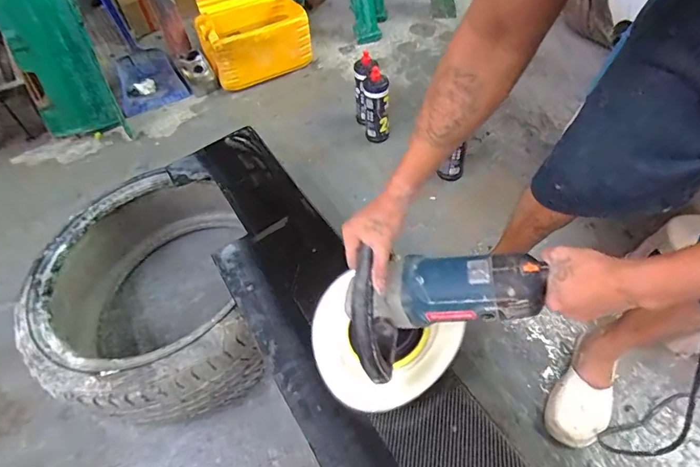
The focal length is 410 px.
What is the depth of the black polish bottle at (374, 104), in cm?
136.5
